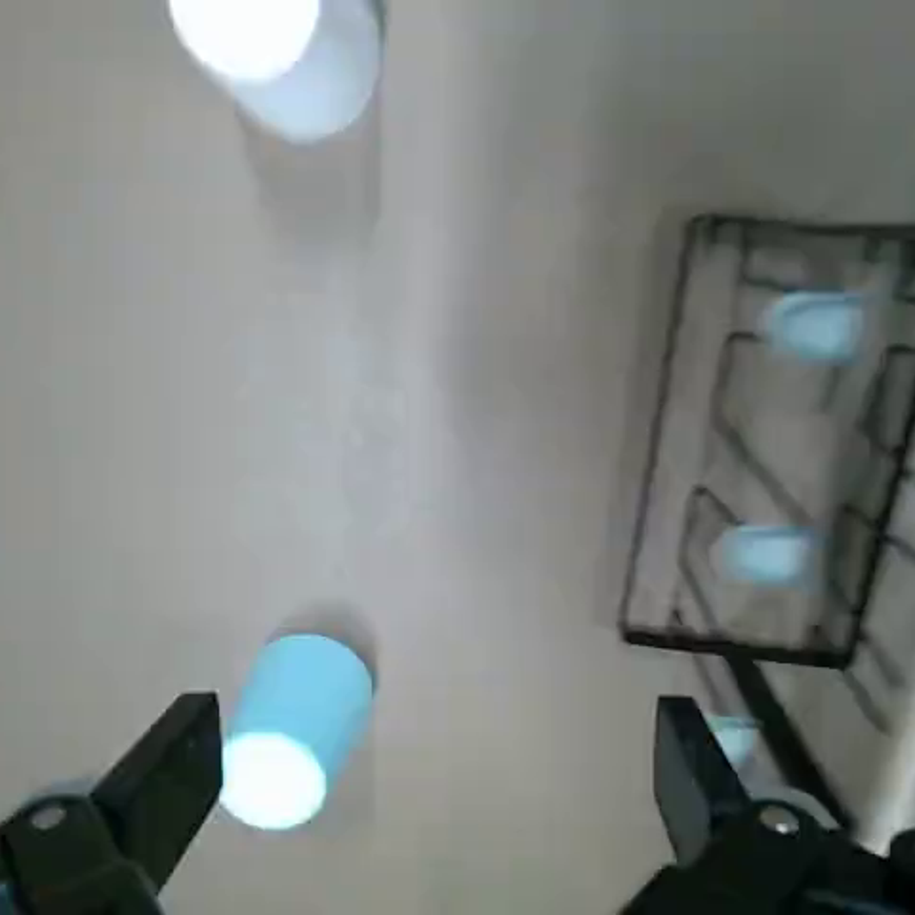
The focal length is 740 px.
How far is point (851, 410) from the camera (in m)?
0.38
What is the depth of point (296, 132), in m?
0.34
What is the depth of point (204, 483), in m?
0.40
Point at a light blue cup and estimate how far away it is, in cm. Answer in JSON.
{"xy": [302, 713], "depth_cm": 36.5}
